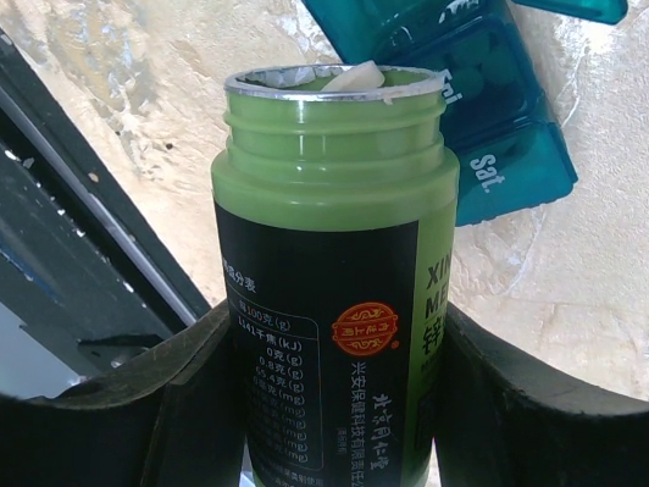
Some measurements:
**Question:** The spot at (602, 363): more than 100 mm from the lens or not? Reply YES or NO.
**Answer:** YES.

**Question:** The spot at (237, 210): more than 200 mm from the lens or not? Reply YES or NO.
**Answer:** NO.

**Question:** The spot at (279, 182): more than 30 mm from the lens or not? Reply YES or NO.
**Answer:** YES.

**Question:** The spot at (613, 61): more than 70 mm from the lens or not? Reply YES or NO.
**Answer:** YES.

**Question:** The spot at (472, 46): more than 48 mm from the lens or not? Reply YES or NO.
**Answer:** YES.

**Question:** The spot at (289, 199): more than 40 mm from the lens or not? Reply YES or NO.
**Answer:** YES.

